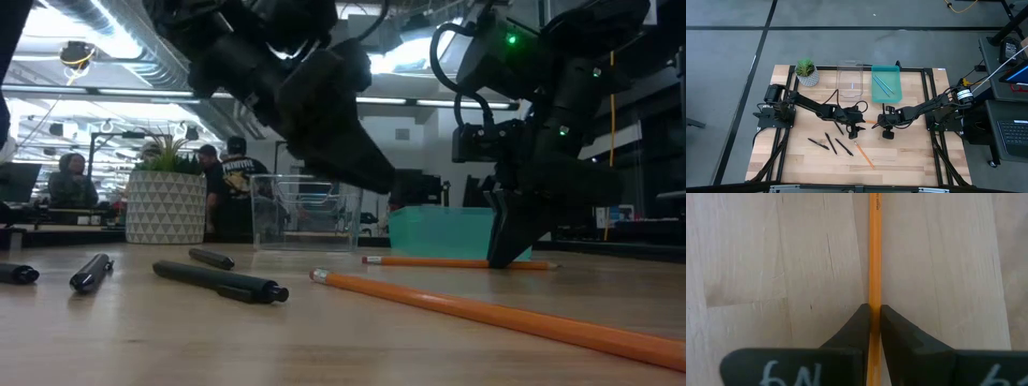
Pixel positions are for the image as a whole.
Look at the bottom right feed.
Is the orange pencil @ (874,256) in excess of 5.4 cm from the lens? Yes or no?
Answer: Yes.
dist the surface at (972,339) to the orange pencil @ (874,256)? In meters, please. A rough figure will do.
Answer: approx 0.07 m
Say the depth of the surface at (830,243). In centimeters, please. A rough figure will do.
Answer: 9 cm, roughly.
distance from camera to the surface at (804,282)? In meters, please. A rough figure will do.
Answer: Maybe 0.09 m.
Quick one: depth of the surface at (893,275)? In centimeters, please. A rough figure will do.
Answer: Roughly 9 cm from the viewpoint.
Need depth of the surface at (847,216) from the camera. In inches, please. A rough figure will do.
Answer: Looks like 4 in.
